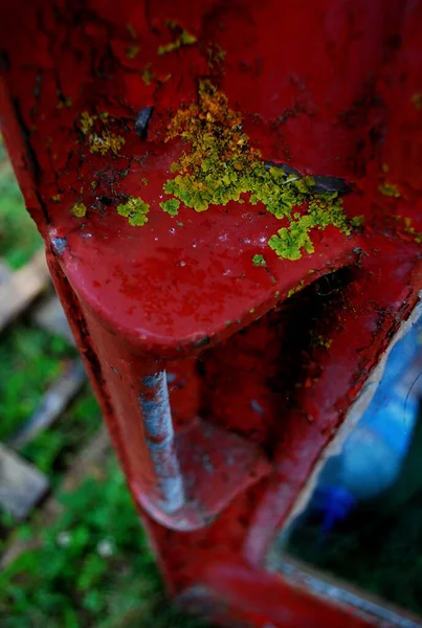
Which is farther away in this picture, the green lichen patch at pixel x=243, y=175 or the vertical metal support at pixel x=161, y=441? Reply in plain English.
The vertical metal support is deeper.
Can I get the width of the vertical metal support at pixel x=161, y=441? I need it in cm. Round it. Reply in plain English.
1 centimetre
